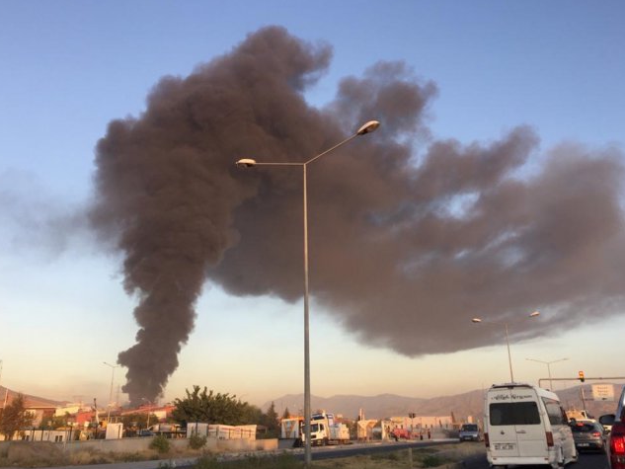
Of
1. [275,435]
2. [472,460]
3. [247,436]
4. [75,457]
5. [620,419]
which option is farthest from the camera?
[275,435]

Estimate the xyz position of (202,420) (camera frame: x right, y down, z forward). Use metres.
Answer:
(-10.82, 18.37, 53.81)

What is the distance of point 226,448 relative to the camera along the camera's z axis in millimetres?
39445

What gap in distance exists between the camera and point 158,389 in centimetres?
5376

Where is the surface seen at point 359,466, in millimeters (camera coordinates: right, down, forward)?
(1467, 7187, 16790)

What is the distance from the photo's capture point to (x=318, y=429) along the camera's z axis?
173 ft

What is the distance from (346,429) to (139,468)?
37221 millimetres

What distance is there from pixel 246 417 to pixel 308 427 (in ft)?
149

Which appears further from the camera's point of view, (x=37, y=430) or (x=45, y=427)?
(x=45, y=427)

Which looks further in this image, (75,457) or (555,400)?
(75,457)

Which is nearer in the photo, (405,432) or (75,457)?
(75,457)

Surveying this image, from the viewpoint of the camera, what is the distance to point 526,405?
15.6m

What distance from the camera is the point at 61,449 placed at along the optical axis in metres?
29.8

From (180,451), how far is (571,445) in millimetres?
26195

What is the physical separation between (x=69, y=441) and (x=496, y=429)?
29.8 meters

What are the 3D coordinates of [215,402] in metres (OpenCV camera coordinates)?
(-9.71, 16.87, 54.66)

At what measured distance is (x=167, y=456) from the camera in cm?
3317

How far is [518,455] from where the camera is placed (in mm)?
15300

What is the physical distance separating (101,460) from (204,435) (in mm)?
13567

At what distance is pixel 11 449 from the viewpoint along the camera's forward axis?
1074 inches

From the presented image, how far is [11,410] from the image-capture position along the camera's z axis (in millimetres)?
53541

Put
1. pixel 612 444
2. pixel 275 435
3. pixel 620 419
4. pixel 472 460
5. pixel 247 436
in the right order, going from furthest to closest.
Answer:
pixel 275 435
pixel 247 436
pixel 472 460
pixel 620 419
pixel 612 444

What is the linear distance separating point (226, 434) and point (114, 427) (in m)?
9.82
